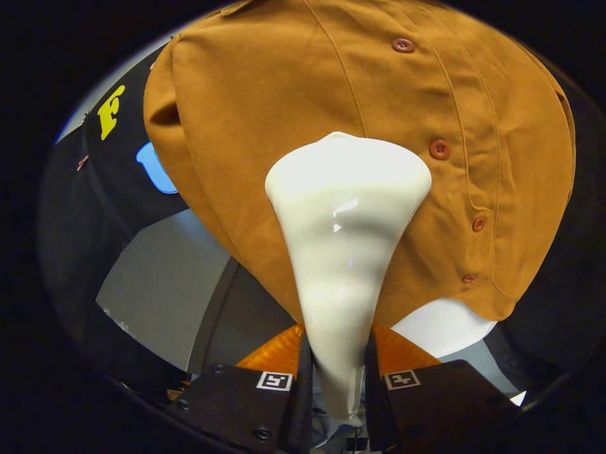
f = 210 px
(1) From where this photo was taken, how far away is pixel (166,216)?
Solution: 86.1 centimeters
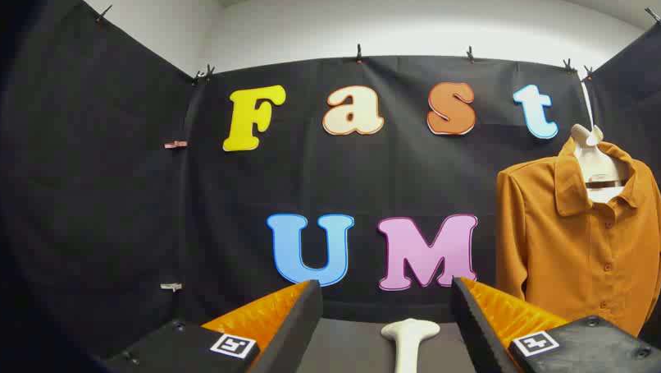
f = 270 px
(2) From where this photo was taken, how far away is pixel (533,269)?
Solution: 32.8 centimeters
